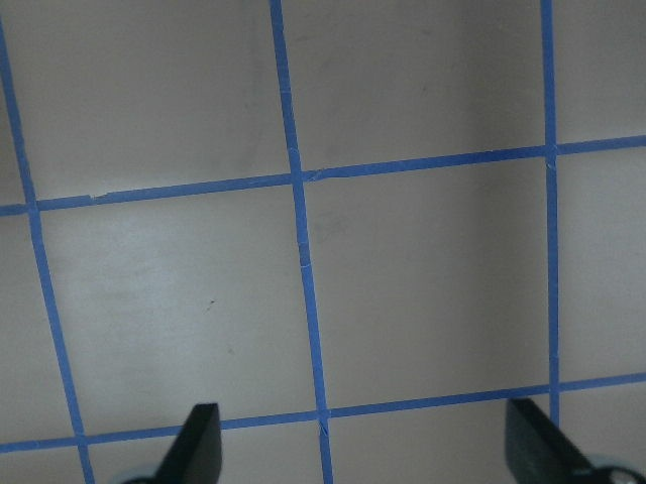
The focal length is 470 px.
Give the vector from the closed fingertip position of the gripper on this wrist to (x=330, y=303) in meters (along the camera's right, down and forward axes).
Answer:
(-0.006, 0.002, 0.297)

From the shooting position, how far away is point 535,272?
0.46m

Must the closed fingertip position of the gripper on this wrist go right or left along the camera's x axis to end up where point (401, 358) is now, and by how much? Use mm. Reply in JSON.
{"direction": "right", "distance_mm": 64}

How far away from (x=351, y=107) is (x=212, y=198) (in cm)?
15.3

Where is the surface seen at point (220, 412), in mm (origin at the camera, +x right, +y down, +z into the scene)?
(-105, 173, 474)

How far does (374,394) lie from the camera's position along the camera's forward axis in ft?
1.56

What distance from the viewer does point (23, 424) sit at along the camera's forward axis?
47.0cm

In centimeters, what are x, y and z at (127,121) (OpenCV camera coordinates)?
(-17.8, -10.9, 42.3)

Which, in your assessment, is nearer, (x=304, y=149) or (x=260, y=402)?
(x=304, y=149)

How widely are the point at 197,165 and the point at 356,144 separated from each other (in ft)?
0.48

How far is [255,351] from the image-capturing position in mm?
463

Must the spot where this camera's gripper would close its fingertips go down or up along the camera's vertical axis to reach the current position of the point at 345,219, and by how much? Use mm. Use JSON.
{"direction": "up", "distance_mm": 79}

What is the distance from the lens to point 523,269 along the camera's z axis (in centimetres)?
45.6

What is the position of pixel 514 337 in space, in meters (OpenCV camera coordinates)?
(0.188, 0.095, 0.468)

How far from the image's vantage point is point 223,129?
42.6cm

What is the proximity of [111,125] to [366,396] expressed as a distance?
356 mm

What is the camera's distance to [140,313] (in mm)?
454

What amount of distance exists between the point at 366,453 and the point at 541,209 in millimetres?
301

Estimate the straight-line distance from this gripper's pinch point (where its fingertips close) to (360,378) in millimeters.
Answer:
322

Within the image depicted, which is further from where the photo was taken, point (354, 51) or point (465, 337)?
point (465, 337)

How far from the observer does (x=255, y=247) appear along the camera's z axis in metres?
0.45

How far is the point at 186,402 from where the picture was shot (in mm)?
471

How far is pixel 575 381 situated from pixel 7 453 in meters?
0.58

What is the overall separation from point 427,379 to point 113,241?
1.096ft

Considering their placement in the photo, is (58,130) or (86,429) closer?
(58,130)
